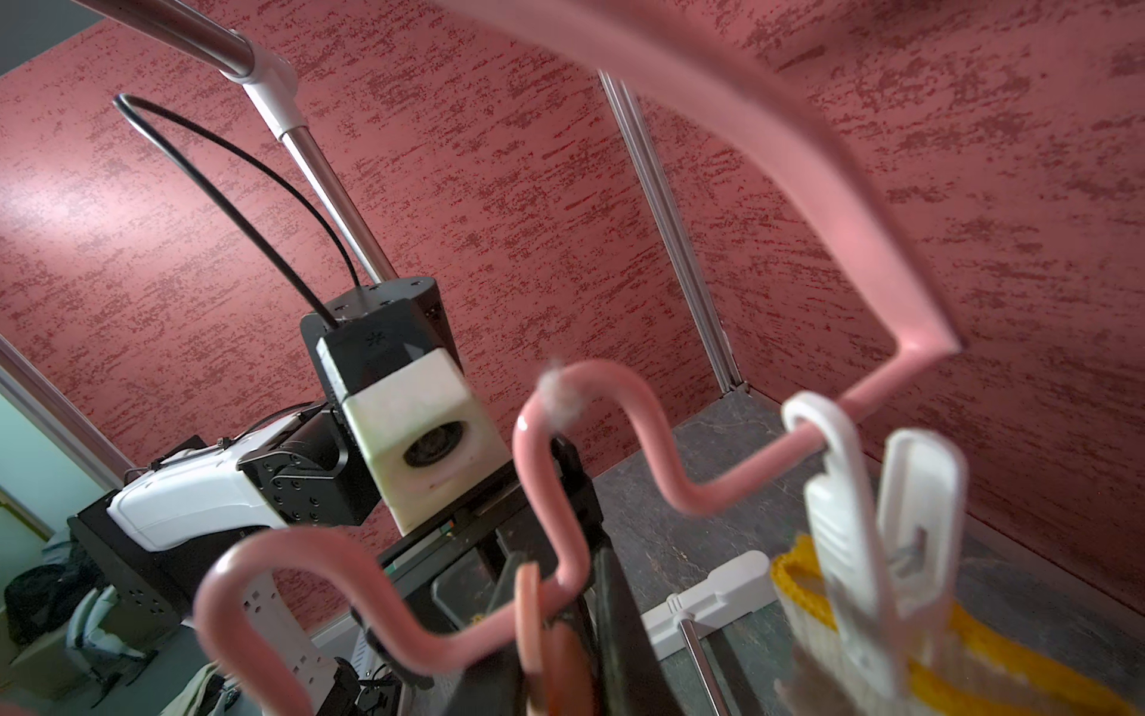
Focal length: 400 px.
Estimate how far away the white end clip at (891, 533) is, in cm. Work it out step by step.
Actual size ≈ 2.9 cm
Edges: (816, 552), (962, 517)
Size in pixels = √((962 − 816)² + (552 − 517)²) = 150 px
Distance = focal length × actual size ÷ size in pixels = 400 × 2.9 ÷ 150 = 7.7 cm
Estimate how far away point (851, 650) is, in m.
0.09
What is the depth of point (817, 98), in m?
0.36
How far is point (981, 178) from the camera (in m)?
0.28
